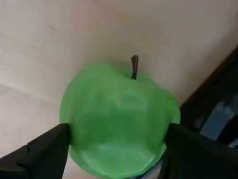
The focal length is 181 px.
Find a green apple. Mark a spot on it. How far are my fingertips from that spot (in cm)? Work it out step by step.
Where the fingertips would meet: at (117, 129), depth ≈ 10.9 cm
Green apple: at (118, 129), depth ≈ 8.7 cm
Forward = object depth - fingertip depth = 8.7 - 10.9 = -2.2 cm
Right of the fingertips ≈ -0.1 cm
Down from the fingertips ≈ -0.4 cm
Distance = sqrt(forward^2 + right^2 + down^2) = sqrt((-2.2)^2 + (-0.1)^2 + (-0.4)^2) = 2.2 cm
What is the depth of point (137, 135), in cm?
8.7
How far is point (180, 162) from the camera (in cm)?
8.8
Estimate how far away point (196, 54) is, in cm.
12.3
